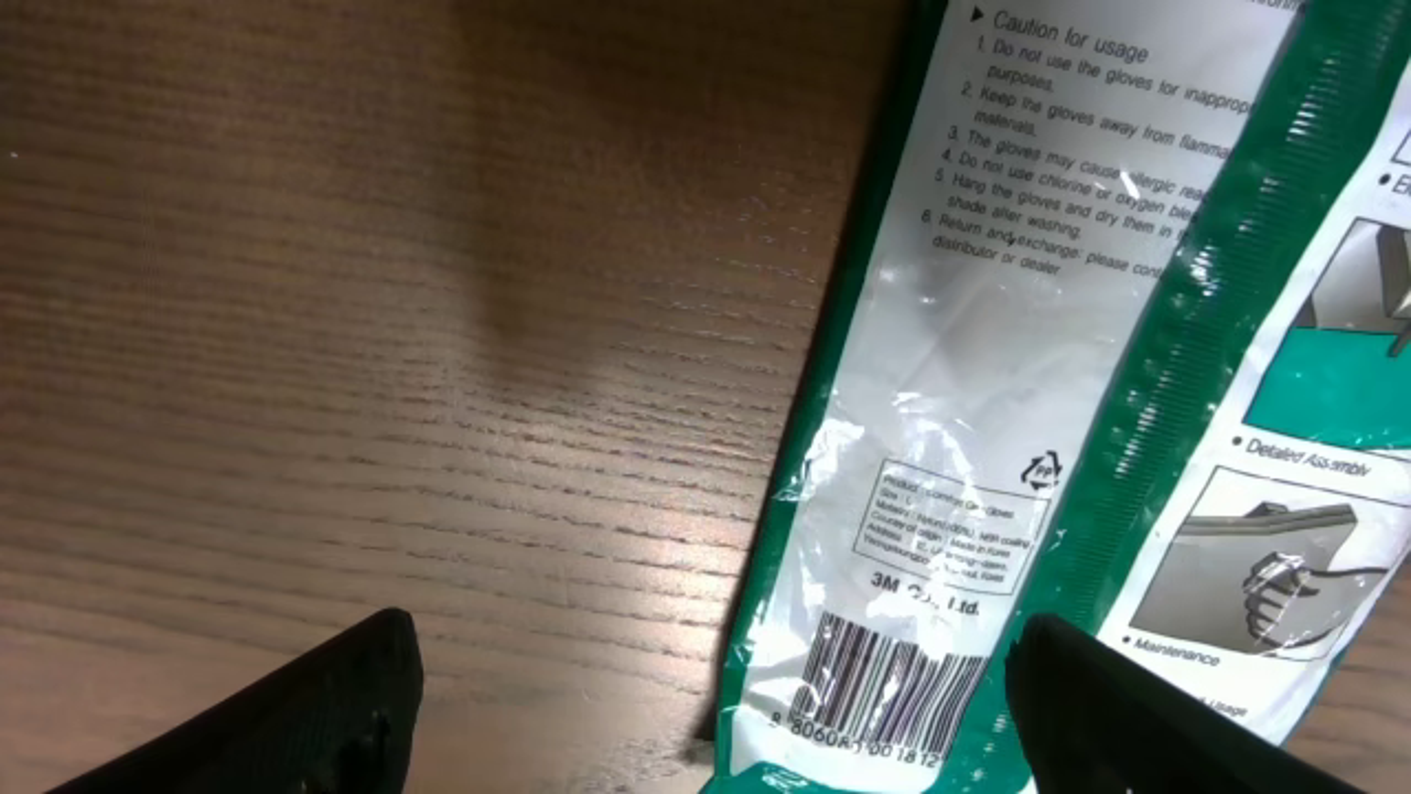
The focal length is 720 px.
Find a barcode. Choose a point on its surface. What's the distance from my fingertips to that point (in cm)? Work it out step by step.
Where the fingertips would meet: pixel (703, 651), depth ≈ 9.5 cm
Barcode: pixel (885, 693), depth ≈ 15.2 cm
Ahead = object depth - fingertip depth = 15.2 - 9.5 = 5.7 cm
Right of the fingertips ≈ 3.8 cm
Down from the fingertips ≈ 2.9 cm
Straight-line distance = sqrt(ahead^2 + right^2 + down^2) = sqrt(5.7^2 + 3.8^2 + 2.9^2) = 7.4 cm
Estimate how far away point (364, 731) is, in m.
0.085
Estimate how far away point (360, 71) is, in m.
0.122
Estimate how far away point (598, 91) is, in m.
0.124
